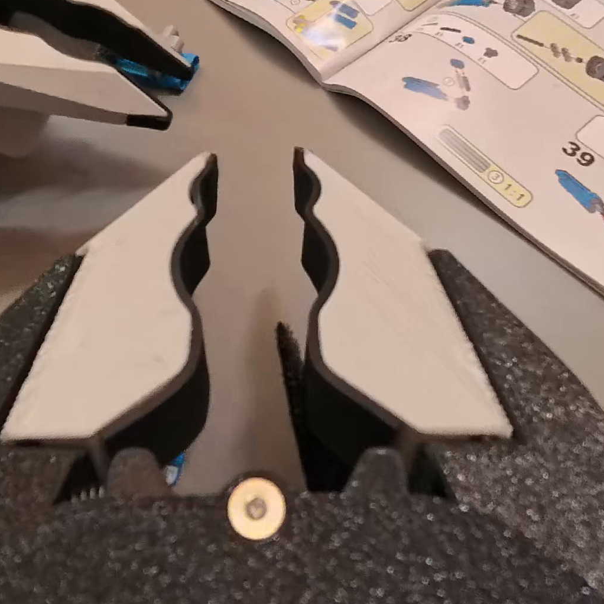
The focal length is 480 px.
> Note to self: check how much farther pixel (483, 241) is from the camera than pixel (143, 511).
1) 266 mm
2) 140 mm
3) 73 mm
2
> Give me the depth of pixel (333, 183).
1) 53 mm
2) 78 mm
3) 113 mm
4) 165 mm
3
> What's the range from the camera to pixel (312, 344)?
1) 79 mm
2) 41 mm
3) 151 mm
1
> Work out how far pixel (457, 64) is from the camera's viewpoint.
1) 55 mm
2) 209 mm
3) 134 mm
4) 86 mm
2
> What distance separates pixel (523, 388) from the camera?
1) 75 mm
2) 36 mm
1
> Kindly provide the distance between pixel (457, 64) and pixel (523, 388).
1) 186 mm
2) 101 mm
1
> the depth at pixel (35, 62)?
1) 134 mm
2) 77 mm
3) 235 mm
4) 44 mm
1
